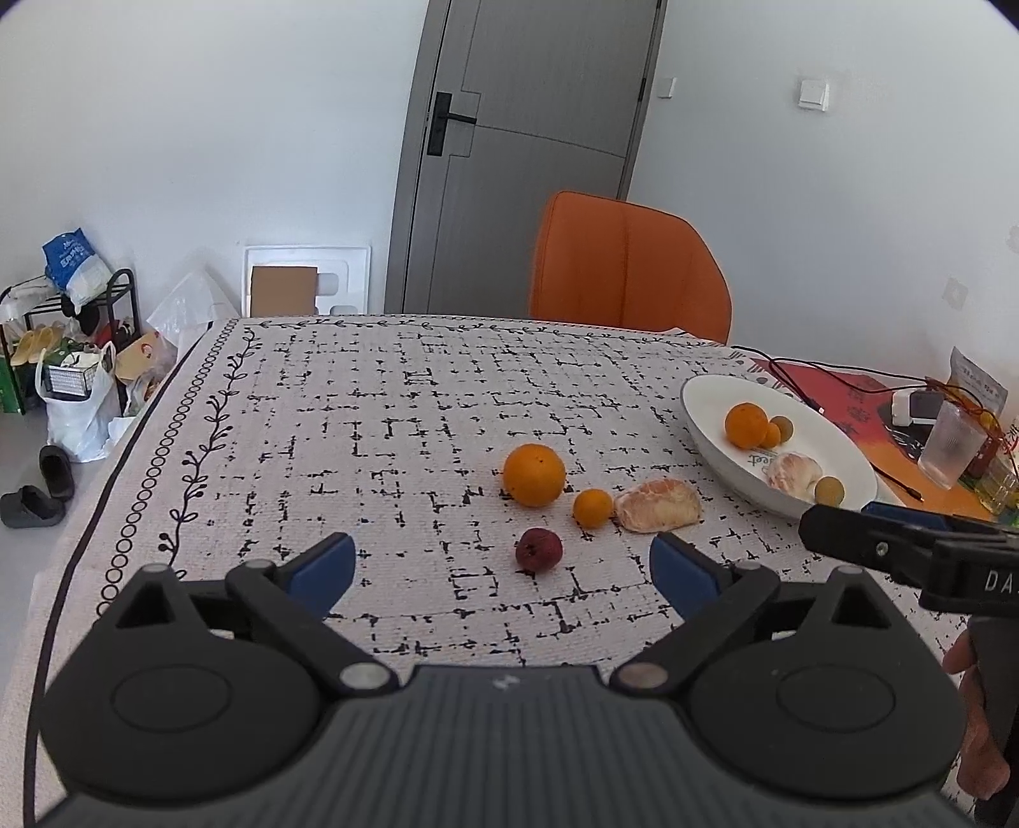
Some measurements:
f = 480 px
Operator: In a horizontally mirrored copy of this shot, the brown round fruit at pixel (829, 490) sits on which side of the dark red fruit at pixel (539, 550), right or left?
Robot: Left.
Operator: Suppose the brown round fruit at pixel (829, 490) stays put and the dark red fruit at pixel (539, 550) is blown away from it. Would the dark red fruit at pixel (539, 550) drift to the right in the photo?
Robot: No.
